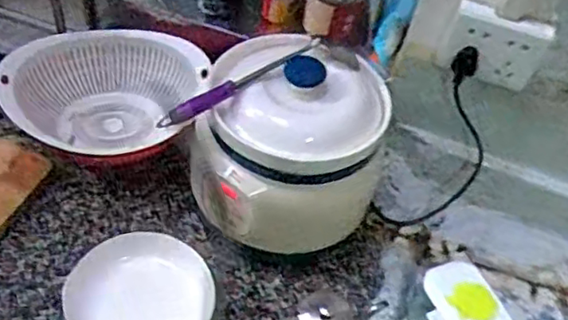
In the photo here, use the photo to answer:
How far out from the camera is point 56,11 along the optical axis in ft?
3.202

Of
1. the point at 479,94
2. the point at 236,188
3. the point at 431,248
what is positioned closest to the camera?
the point at 236,188

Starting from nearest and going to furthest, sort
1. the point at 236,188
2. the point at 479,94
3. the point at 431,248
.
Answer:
the point at 236,188 → the point at 479,94 → the point at 431,248

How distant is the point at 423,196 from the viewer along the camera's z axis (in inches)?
36.63

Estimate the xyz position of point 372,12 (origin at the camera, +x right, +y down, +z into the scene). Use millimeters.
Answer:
(120, -200, 870)

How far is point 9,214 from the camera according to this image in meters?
0.778

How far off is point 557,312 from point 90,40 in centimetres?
73.7

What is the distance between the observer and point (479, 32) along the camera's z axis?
732mm

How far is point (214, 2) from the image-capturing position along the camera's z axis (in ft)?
2.870

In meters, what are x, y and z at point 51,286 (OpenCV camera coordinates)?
(-0.281, 0.152, 0.739)

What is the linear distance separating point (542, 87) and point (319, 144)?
0.948 ft

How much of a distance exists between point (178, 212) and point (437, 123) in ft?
1.216

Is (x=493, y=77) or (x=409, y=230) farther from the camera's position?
(x=409, y=230)

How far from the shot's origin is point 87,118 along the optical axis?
88.4 cm

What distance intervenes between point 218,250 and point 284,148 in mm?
184

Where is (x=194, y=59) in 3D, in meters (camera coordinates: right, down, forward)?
(-0.125, -0.140, 0.879)

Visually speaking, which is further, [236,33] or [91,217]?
[236,33]

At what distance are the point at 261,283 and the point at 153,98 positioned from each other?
1.048ft

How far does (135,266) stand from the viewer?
0.748 meters

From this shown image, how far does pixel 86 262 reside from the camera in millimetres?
737

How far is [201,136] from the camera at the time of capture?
0.694m

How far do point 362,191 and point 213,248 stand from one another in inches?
8.53
